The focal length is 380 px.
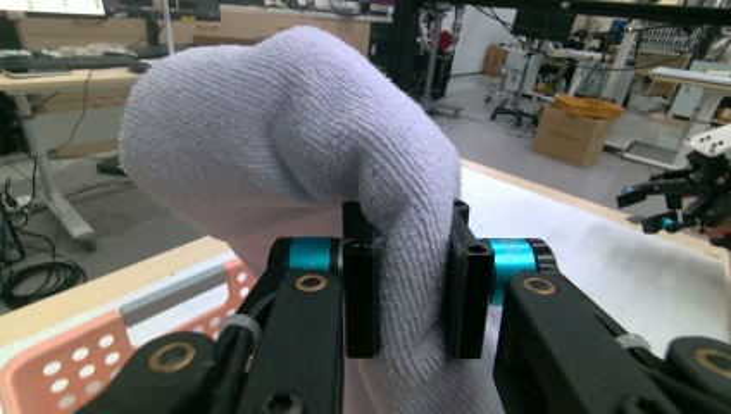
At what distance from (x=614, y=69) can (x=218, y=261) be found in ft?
12.38

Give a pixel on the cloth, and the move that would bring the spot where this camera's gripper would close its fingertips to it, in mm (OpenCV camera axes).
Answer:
[293, 164], offset (-27, -18, -22)

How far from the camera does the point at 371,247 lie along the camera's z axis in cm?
7.9

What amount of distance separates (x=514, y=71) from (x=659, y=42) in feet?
4.32

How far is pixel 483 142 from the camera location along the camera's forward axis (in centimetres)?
307.1

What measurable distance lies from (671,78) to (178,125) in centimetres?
389.0

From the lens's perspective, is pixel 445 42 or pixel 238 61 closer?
pixel 238 61

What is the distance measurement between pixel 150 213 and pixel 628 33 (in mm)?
3811

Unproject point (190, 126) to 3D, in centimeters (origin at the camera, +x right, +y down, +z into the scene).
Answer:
(-4.4, -2.0, 9.3)

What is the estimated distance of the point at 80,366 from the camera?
25.0cm

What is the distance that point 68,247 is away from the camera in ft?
4.67

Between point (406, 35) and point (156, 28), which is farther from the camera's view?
point (156, 28)

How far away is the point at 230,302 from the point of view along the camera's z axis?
1.067ft

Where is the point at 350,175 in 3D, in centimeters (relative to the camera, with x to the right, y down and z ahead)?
(-0.4, -0.7, 8.8)

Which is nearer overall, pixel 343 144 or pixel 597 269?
pixel 343 144

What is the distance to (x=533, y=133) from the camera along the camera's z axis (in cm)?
343.7

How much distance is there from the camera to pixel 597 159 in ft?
9.54

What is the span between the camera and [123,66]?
139.6 centimetres
